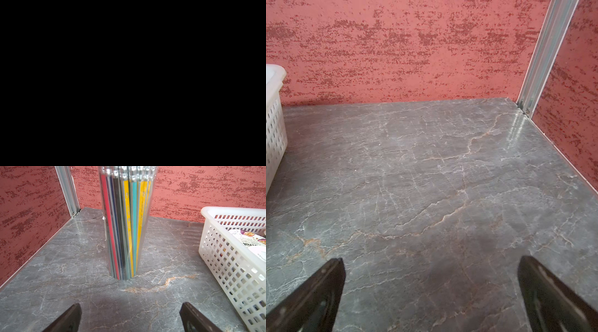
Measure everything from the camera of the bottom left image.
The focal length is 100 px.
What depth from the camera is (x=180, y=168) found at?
13.27 inches

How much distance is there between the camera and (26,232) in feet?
0.90

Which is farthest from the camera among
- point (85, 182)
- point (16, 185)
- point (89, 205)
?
point (89, 205)

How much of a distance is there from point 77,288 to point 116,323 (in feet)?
0.31

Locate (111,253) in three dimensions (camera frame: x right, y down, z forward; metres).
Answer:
(-0.038, 0.008, 0.177)

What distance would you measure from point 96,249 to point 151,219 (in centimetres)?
23.6

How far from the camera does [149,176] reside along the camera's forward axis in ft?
0.35

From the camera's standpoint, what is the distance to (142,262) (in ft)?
0.83

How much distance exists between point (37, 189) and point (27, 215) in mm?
78

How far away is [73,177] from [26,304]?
40.1cm

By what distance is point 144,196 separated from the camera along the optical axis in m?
0.12

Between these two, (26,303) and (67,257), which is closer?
(26,303)

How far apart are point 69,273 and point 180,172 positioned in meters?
0.42

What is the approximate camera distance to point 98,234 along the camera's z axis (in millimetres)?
313

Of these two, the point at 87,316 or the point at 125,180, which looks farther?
the point at 87,316

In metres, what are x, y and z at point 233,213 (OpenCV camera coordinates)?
(0.239, -0.079, 0.253)

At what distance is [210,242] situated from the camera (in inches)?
9.42

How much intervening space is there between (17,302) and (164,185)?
470mm

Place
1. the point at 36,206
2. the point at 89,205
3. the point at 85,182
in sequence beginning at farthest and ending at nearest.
the point at 89,205, the point at 85,182, the point at 36,206

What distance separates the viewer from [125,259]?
17.5 cm

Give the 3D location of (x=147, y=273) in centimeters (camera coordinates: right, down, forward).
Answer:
(3.1, 5.2, 23.3)

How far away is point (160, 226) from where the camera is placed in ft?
1.24

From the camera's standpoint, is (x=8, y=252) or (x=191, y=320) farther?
(x=8, y=252)
